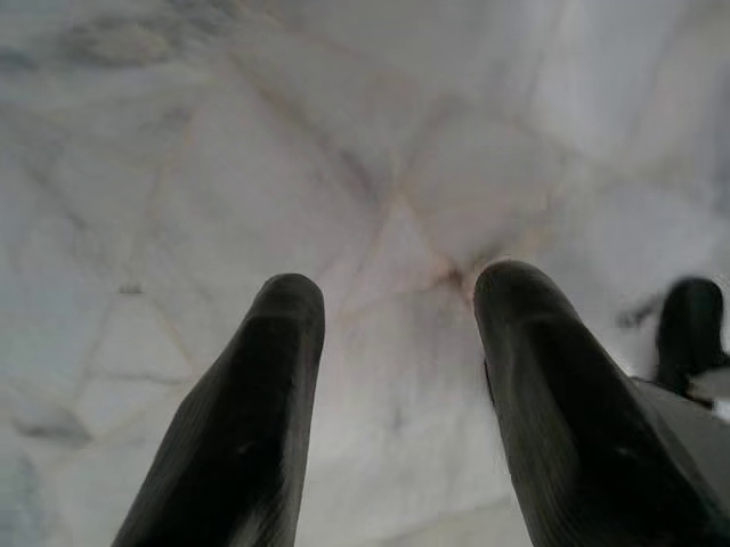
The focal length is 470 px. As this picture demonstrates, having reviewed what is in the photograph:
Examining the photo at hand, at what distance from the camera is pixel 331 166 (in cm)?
62.8

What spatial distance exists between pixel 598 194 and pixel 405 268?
0.896ft

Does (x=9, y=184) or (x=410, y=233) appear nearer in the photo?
(x=410, y=233)

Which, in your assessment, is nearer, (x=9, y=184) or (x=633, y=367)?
(x=633, y=367)

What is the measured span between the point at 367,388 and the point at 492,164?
34.6 centimetres

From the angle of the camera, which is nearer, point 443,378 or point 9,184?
point 443,378

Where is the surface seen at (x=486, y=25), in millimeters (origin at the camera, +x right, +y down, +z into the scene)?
(163, -336, 610)

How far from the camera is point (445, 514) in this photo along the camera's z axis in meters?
0.626

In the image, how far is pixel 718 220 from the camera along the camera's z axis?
0.589m

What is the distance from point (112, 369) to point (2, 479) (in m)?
0.255

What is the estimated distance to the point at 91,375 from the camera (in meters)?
0.674

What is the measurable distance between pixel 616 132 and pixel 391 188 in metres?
0.305

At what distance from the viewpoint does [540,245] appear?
0.607 metres

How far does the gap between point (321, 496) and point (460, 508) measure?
19.3 cm

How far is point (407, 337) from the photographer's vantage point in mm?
624

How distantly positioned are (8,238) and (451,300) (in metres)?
0.697

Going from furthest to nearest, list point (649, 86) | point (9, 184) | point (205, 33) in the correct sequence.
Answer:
point (9, 184)
point (205, 33)
point (649, 86)

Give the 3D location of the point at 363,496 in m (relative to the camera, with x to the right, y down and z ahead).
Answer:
(-0.003, 0.307, 0.632)

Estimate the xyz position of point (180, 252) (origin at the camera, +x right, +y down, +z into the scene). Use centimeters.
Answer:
(-26.3, -3.2, 65.2)

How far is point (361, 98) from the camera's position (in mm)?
624

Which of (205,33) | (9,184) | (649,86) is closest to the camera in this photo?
(649,86)

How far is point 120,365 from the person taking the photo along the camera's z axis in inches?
26.21

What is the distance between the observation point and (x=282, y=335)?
73 millimetres
